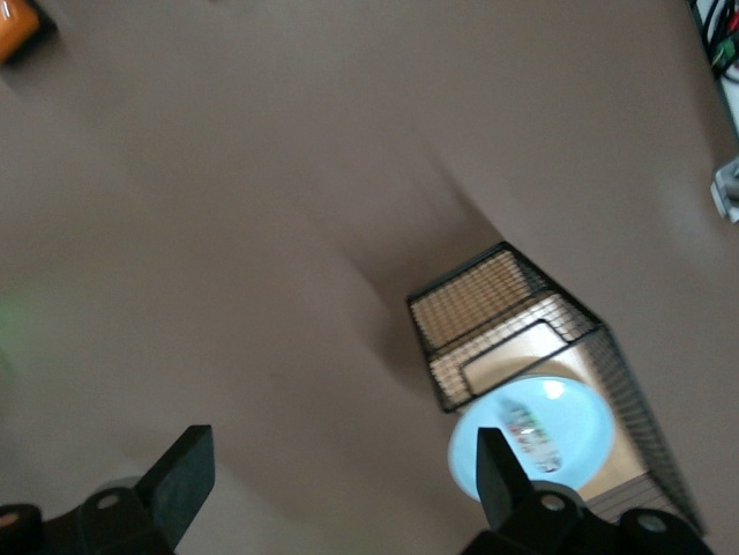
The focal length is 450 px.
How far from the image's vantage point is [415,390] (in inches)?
26.64

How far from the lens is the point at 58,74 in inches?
19.72

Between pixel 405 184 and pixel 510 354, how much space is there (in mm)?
255

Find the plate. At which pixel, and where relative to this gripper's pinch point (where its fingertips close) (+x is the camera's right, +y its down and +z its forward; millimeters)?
(577, 444), offset (254, 131, 366)

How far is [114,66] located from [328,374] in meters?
0.468

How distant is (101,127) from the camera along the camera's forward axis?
1.715 feet

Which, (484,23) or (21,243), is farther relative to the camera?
(21,243)

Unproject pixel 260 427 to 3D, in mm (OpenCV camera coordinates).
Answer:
(-173, 222, 685)

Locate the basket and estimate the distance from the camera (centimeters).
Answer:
(485, 303), 51.0 centimeters

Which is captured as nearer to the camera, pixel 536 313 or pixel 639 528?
pixel 639 528

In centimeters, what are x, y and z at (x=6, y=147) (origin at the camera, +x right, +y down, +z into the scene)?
(-43.4, -16.0, 52.5)

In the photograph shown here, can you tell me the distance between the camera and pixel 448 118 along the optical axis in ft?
1.773

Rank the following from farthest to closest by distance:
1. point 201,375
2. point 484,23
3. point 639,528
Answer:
point 201,375 → point 484,23 → point 639,528

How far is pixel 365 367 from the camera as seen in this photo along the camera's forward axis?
65.7 cm

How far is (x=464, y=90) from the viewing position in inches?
20.87

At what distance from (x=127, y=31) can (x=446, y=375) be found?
0.507 metres

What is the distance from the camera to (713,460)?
2.501ft

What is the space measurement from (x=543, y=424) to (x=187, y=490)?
0.472m

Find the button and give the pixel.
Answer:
(531, 426)

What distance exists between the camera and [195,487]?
0.446 ft
